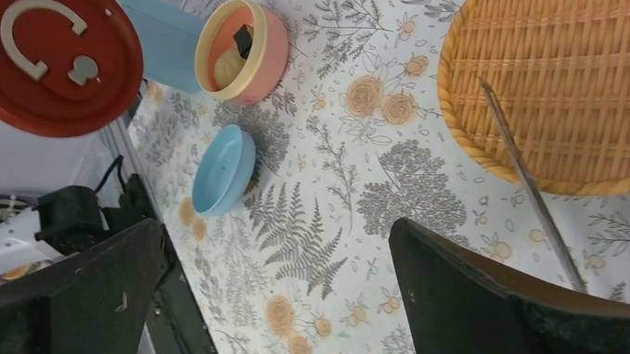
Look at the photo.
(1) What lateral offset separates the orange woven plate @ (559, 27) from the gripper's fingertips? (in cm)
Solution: Right 18.8 centimeters
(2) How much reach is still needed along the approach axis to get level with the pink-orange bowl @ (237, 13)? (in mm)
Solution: About 373 millimeters
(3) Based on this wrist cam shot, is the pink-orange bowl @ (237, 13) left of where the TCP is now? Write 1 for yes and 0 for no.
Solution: 1
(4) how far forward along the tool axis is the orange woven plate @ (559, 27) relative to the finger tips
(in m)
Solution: About 0.164 meters
